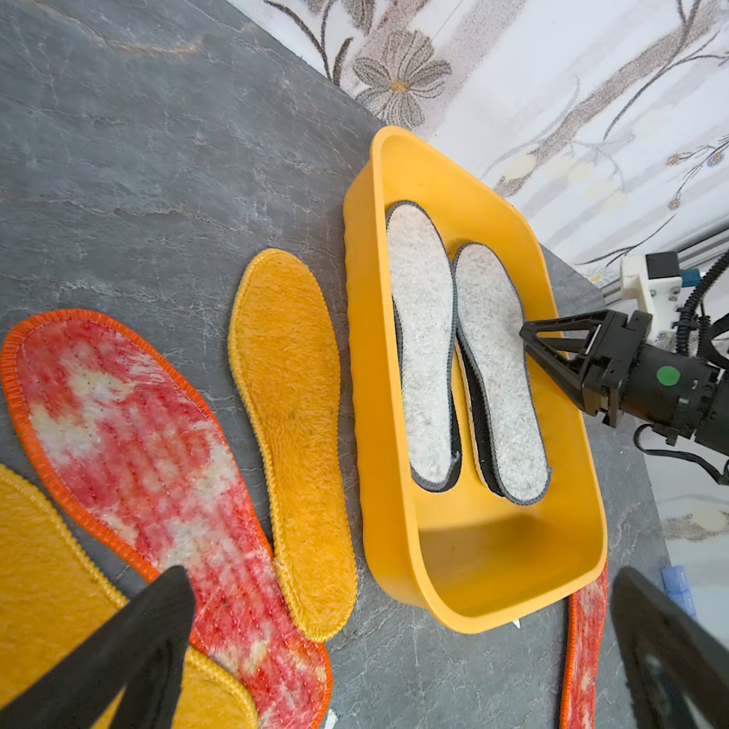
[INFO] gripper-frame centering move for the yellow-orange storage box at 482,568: 2 in right, 8 in down
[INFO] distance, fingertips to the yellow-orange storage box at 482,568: 10 in
